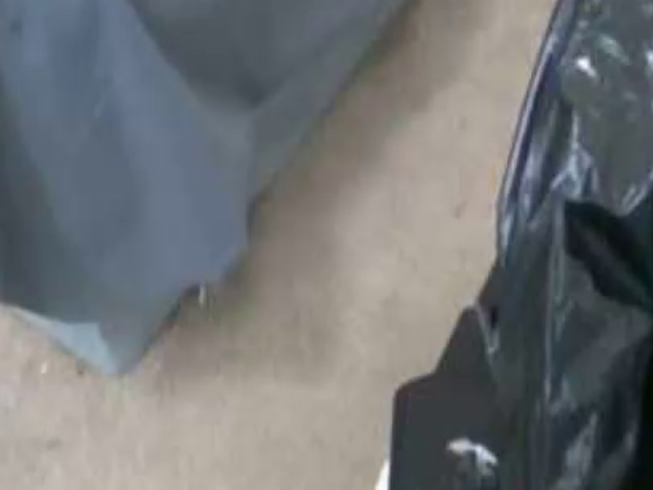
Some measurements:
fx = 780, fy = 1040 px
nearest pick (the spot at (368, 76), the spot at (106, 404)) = the spot at (106, 404)
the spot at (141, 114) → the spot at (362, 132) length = 32.9 centimeters
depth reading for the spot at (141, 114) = 40.7 centimeters
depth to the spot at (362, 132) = 71.1 centimeters
